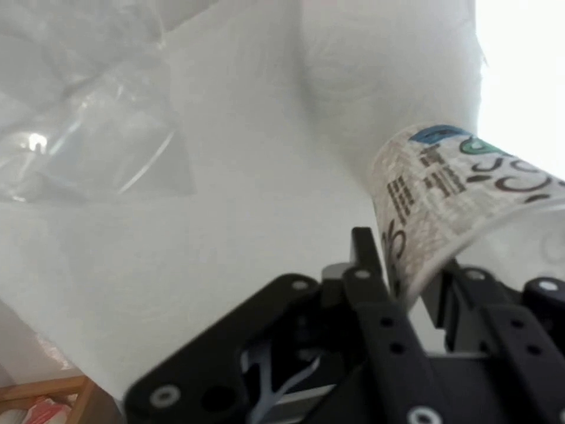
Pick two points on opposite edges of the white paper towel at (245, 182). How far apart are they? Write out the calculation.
Physical span ≈ 12.9 cm
Opposite edges: (172, 84), (316, 276)
Apparent span = √((316 − 172)² + (276 − 84)²) = 240 px
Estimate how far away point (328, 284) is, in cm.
13.2
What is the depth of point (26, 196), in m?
0.215
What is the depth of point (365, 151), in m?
0.219
